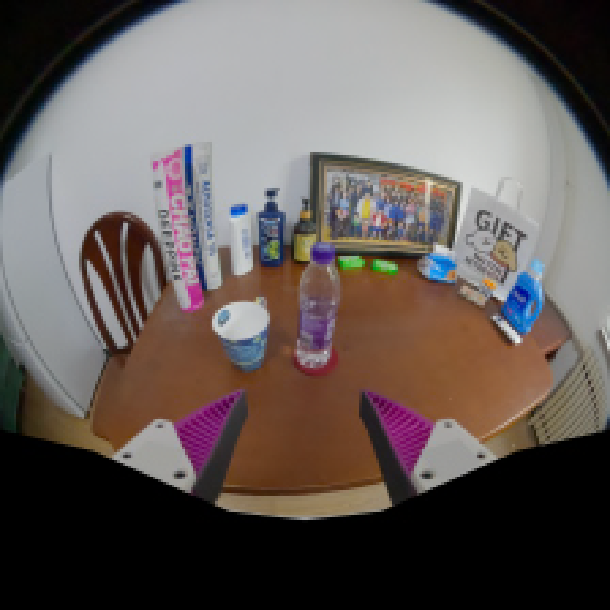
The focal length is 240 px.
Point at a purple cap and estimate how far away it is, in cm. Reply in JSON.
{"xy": [319, 251], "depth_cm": 29.9}
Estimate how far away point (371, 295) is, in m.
0.638
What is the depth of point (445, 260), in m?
0.694
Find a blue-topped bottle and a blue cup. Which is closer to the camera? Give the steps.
Blue-topped bottle: pixel (270, 221), depth ≈ 63.1 cm
Blue cup: pixel (243, 328), depth ≈ 42.4 cm
Comparison: 42.4 < 63.1
Answer: blue cup
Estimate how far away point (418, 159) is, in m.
0.708
